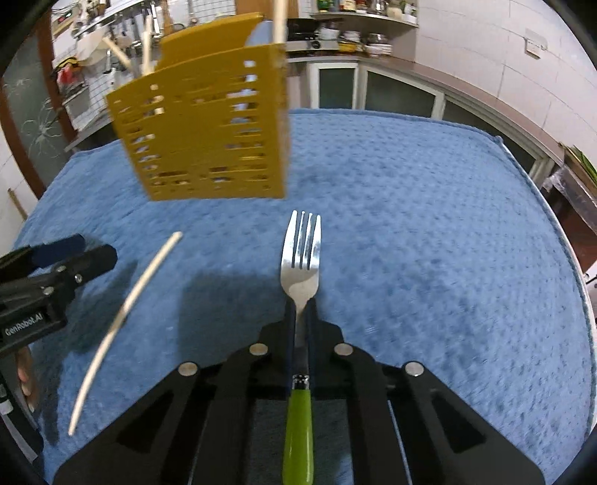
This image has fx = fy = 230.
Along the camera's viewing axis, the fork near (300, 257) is 0.149 meters out.
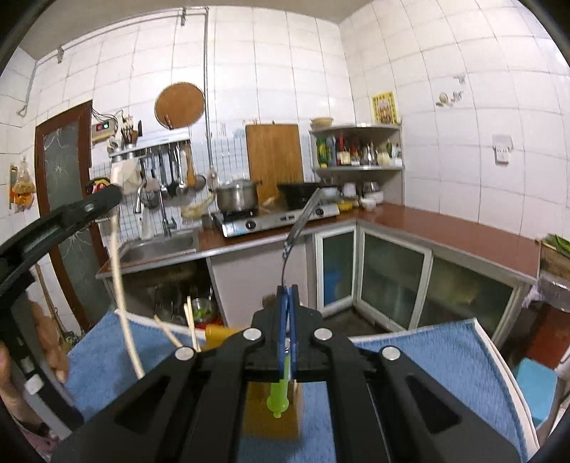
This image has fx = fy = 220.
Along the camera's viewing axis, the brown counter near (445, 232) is 0.922 meters out.
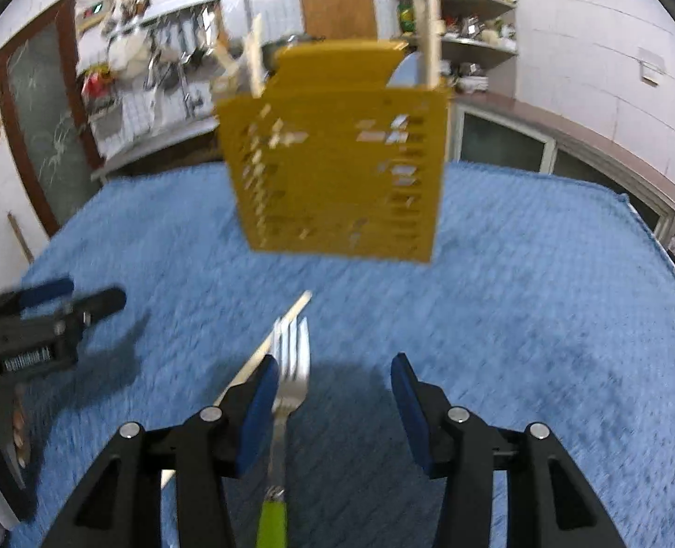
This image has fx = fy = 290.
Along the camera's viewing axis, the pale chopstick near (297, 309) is 0.182 meters out.
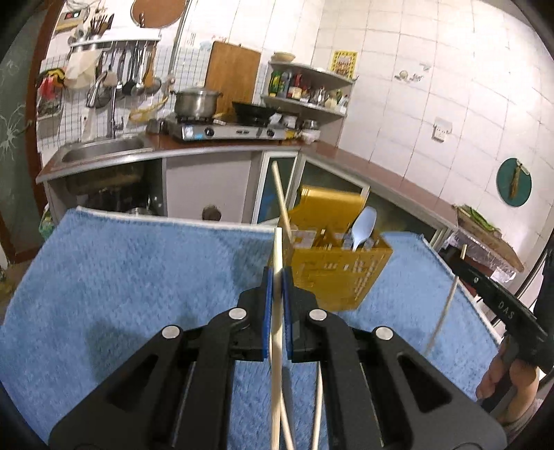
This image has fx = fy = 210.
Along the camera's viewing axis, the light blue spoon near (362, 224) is 0.312 meters out.
